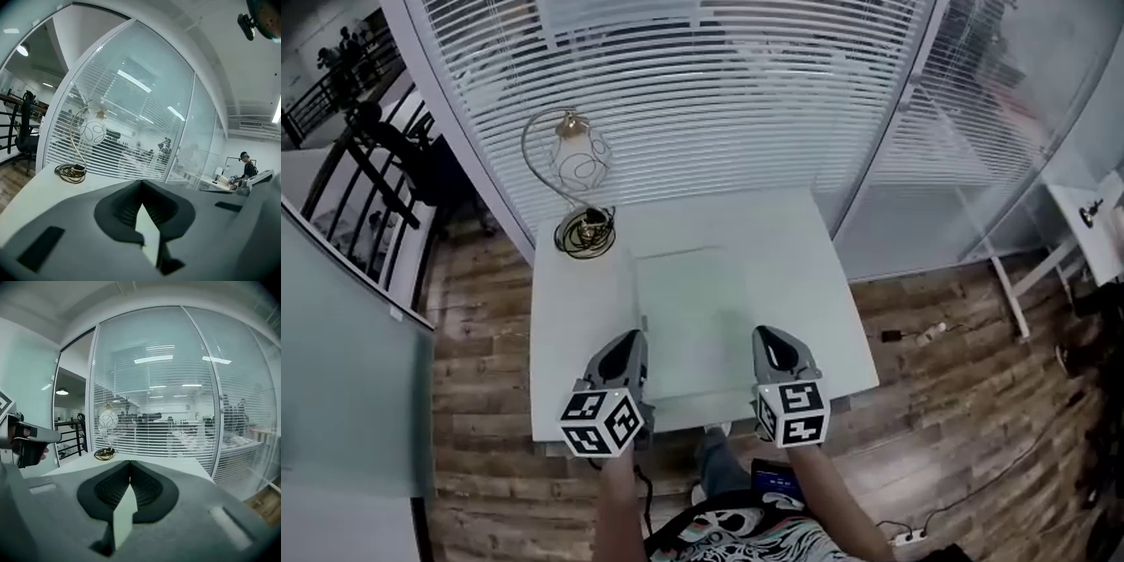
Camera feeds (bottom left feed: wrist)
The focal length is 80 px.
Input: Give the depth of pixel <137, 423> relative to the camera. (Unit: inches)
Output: 23.9 in
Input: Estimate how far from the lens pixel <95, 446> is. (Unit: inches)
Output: 27.3 in
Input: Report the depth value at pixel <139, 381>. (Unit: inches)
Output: 23.0 in
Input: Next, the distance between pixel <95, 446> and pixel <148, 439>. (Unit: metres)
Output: 0.500 m
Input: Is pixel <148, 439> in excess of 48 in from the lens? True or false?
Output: False
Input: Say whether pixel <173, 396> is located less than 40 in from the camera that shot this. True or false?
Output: True
